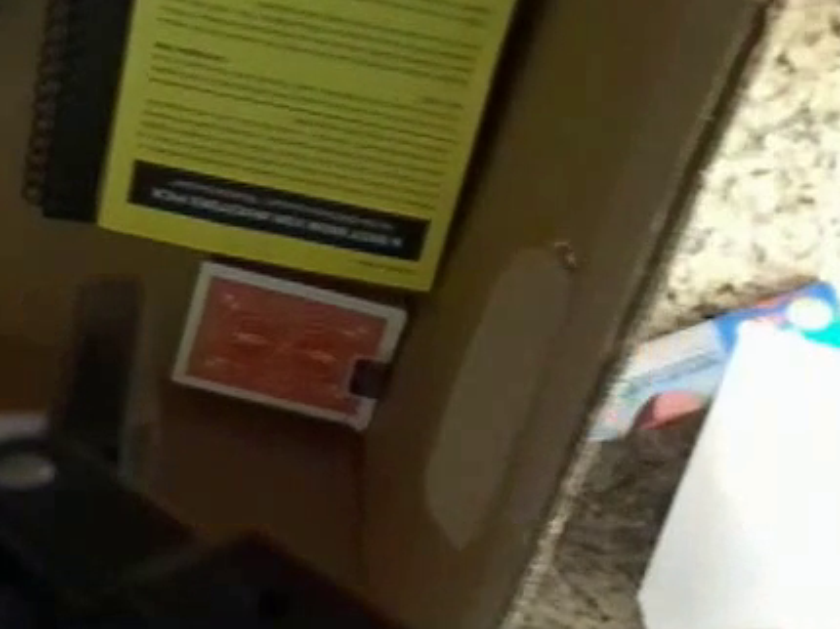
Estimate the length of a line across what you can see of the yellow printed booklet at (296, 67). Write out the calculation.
True size ~ 14.0 cm
Opposite edges: (130, 22), (483, 118)
Size in pixels = sqrt((483 - 130)**2 + (118 - 22)**2) = 366 px
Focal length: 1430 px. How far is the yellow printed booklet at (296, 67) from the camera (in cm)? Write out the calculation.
Distance = focal length * true size / size in pixels = 1430 * 14.0 / 366 = 54.7 cm
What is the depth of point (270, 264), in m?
0.588
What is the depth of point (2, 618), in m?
0.112
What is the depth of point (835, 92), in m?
0.586
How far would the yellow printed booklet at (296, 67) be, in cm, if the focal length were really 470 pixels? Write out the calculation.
Distance = focal length * true size / size in pixels = 470 * 14.0 / 366 = 18.0 cm
